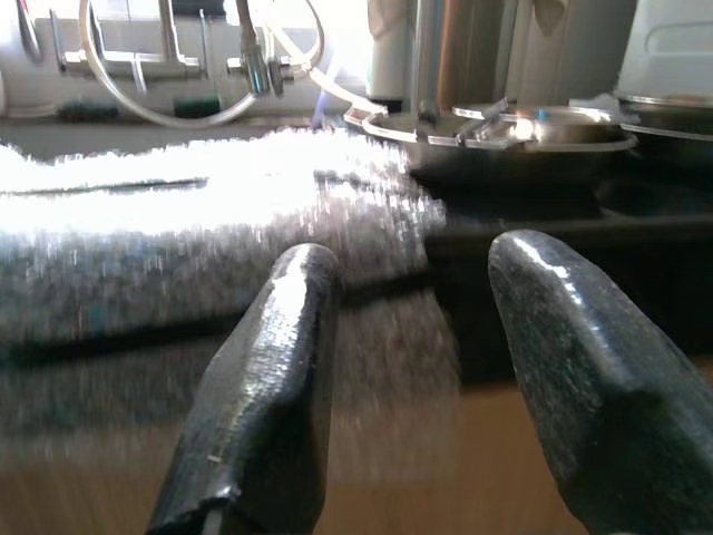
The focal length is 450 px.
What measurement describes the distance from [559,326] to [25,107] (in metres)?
0.784

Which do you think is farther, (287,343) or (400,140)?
(400,140)

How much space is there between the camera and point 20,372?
0.176 metres

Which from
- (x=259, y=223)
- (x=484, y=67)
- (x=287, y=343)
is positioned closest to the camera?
(x=287, y=343)

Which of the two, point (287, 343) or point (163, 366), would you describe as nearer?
point (287, 343)

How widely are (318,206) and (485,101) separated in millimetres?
363

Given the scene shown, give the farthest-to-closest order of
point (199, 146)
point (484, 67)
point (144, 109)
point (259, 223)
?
point (144, 109)
point (484, 67)
point (199, 146)
point (259, 223)

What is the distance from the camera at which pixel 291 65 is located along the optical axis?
49.9 cm

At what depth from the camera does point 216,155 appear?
234 millimetres

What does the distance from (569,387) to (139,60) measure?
0.658 meters

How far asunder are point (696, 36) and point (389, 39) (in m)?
0.345

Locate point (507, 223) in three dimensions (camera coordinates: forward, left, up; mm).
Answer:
(218, -75, 18)

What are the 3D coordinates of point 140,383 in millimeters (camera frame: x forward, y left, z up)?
(187, 89, -52)

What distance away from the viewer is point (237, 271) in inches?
7.10

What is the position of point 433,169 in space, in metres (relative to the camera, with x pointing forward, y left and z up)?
(0.260, -0.047, 0.052)

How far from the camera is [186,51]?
61.2 centimetres

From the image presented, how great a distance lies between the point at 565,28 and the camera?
0.628 meters

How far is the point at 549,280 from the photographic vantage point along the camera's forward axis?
0.072m

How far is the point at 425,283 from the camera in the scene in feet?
0.667

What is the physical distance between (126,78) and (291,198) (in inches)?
20.98

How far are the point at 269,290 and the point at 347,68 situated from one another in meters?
0.651

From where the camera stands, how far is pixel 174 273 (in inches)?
6.93

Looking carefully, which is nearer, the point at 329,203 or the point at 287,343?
the point at 287,343
